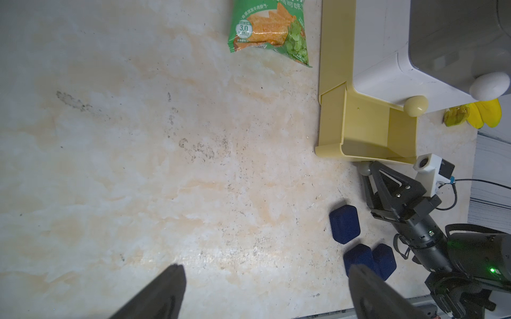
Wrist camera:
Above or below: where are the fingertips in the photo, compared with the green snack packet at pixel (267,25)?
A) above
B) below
B)

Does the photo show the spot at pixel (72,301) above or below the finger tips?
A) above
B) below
B)

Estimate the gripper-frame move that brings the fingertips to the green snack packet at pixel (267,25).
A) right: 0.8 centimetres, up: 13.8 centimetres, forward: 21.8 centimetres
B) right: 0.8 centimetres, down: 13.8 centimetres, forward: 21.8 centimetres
A)

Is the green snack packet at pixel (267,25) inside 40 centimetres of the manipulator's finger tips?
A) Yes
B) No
A)

